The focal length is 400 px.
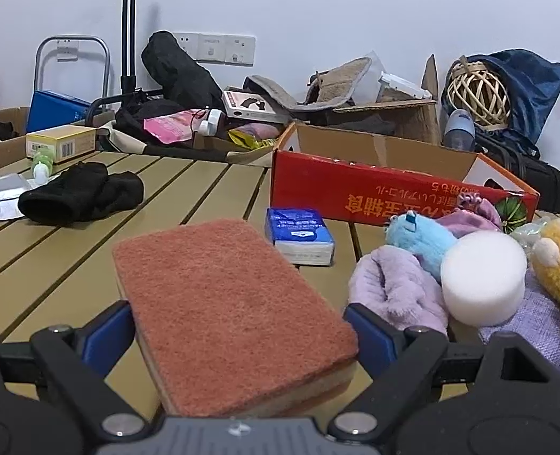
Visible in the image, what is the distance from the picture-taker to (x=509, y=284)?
22.2cm

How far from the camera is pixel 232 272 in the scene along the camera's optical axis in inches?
6.08

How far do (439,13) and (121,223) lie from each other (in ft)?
3.700

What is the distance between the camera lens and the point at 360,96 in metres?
0.853

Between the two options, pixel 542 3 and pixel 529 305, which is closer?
pixel 529 305

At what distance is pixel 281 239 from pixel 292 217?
1.84 inches

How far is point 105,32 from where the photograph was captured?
1101mm

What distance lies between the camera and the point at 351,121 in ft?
2.492

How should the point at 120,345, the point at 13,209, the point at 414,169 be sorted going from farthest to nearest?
the point at 414,169 > the point at 13,209 > the point at 120,345

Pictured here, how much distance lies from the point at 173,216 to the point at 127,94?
0.598 meters

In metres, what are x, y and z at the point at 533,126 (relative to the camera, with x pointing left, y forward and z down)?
(-0.713, 0.919, -0.267)

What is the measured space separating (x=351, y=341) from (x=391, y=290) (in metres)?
0.123

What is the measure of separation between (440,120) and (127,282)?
3.737ft

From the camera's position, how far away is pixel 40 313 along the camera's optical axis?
0.237 metres

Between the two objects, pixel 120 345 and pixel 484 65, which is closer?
pixel 120 345

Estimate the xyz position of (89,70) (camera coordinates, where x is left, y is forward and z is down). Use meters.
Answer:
(0.629, 1.145, -0.523)

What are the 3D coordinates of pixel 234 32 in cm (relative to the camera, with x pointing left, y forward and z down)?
(12.9, 109.9, -58.8)

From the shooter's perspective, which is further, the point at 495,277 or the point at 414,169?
the point at 414,169

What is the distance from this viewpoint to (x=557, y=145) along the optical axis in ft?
3.768

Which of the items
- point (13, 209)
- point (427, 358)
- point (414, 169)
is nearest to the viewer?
point (427, 358)

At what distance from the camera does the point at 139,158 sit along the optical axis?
64.0 centimetres

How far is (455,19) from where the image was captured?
3.384ft

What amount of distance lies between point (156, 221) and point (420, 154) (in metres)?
0.452
